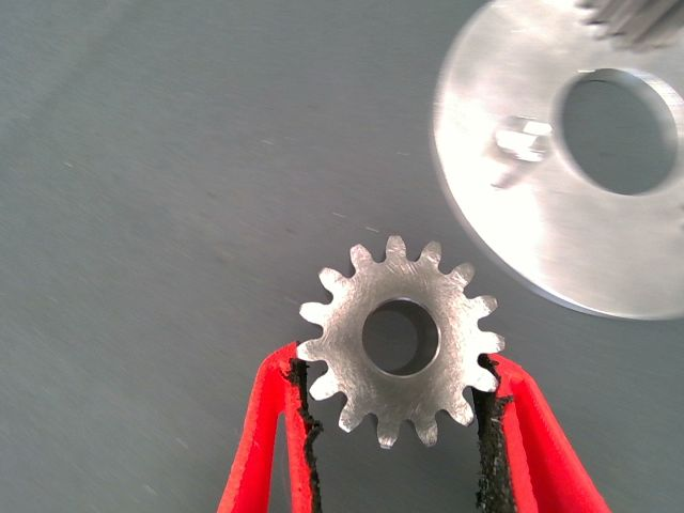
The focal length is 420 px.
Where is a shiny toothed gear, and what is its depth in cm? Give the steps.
Location: (395, 398)
Opposite edges: (351, 276), (461, 423)
Span in the image = √((461 - 351)² + (423 - 276)²) = 184 px
Actual span ≈ 3.6 cm
Distance = focal length × actual span / span in the image = 420 × 3.6 / 184 = 8.2 cm
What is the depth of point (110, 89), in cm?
14.2
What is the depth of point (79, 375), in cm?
12.4
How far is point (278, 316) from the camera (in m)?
0.131
